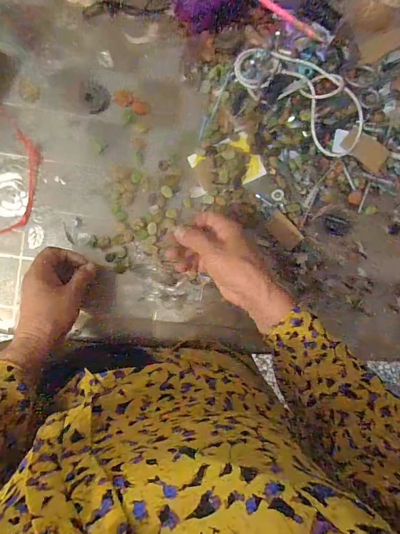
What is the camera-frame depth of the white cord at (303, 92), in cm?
42.9
